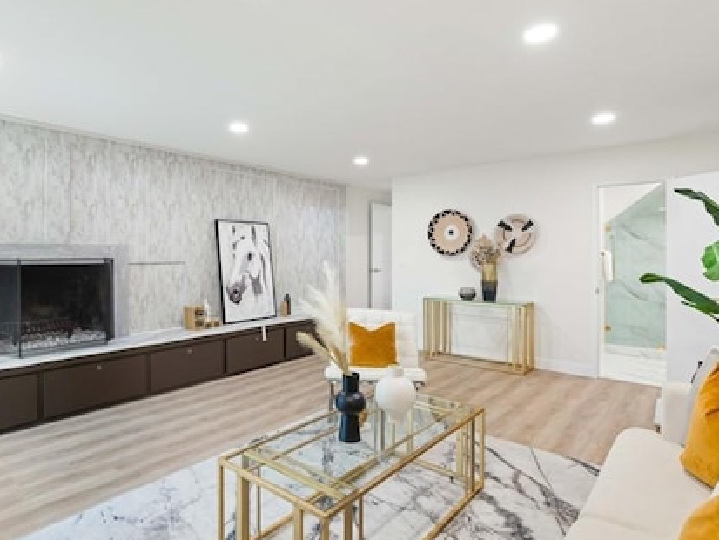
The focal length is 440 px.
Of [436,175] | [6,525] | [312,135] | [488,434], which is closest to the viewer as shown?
[6,525]

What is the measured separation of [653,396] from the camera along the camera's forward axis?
431cm

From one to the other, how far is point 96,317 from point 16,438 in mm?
1191

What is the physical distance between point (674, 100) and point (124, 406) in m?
4.78

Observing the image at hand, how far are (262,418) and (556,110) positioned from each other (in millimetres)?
3221

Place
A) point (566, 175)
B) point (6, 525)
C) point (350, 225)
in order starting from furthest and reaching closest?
point (350, 225)
point (566, 175)
point (6, 525)

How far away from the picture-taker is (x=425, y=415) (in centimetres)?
244

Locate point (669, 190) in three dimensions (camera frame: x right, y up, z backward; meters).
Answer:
(2.68, 0.71, -4.14)

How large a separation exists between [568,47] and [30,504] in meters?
3.63

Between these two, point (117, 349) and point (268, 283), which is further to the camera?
point (268, 283)

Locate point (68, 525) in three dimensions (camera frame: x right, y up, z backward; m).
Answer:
(-1.37, -1.19, -1.99)

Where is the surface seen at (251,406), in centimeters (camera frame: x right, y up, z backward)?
(-91, -112, -363)

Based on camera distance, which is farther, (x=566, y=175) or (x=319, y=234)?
(x=319, y=234)

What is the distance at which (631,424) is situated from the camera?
355 centimetres

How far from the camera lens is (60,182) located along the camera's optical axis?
3.58m

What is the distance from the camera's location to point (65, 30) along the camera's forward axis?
197 centimetres

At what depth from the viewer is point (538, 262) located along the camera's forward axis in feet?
17.0

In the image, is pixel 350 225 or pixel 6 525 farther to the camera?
pixel 350 225

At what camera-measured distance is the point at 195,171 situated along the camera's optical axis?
4.69 metres

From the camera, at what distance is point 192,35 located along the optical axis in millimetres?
2084

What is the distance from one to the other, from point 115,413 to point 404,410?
2.49 m

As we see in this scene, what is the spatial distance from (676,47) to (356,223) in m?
4.98

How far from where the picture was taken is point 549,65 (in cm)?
260
